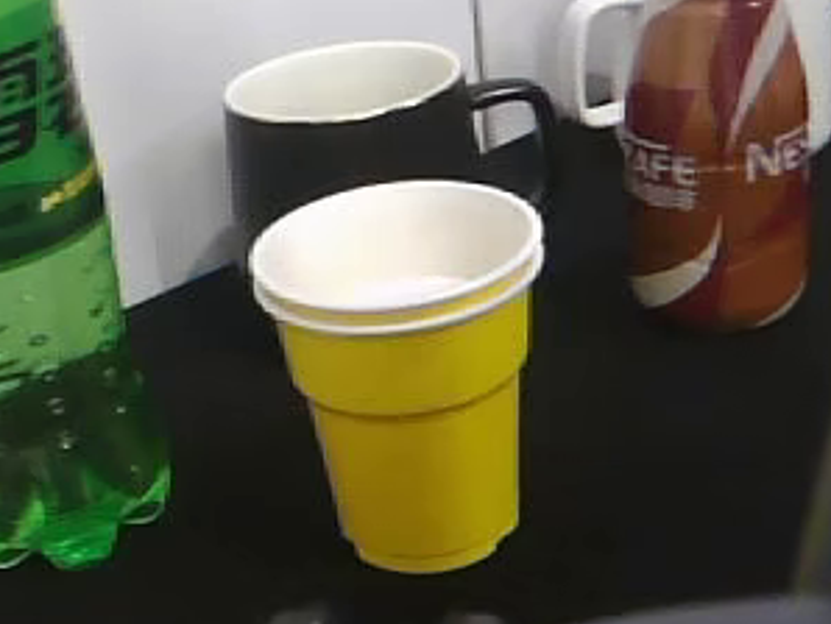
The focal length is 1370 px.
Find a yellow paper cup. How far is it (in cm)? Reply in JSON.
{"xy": [444, 316], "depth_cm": 30.7}
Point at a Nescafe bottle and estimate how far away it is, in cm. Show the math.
Location: (718, 149)
Opposite edges: (633, 66), (800, 57)
Apparent size = √((800 - 633)² + (66 - 57)²) = 167 px
Actual size ≈ 4.9 cm
Depth = focal length × actual size / apparent size = 1370 × 4.9 / 167 = 40.2 cm
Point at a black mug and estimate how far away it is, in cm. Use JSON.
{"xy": [327, 121], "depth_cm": 42.0}
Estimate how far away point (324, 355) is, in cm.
31.6
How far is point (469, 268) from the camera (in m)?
0.347
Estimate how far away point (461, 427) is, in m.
0.325
